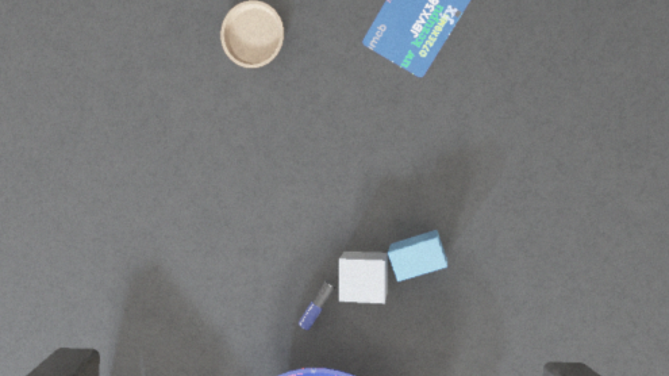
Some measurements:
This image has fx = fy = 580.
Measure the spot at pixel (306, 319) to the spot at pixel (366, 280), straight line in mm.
68
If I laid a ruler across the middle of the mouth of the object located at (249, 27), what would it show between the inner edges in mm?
46
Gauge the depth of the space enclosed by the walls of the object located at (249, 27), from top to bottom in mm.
6
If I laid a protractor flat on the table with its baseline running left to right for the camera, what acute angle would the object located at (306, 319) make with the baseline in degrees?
59
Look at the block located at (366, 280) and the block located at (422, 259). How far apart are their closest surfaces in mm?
5
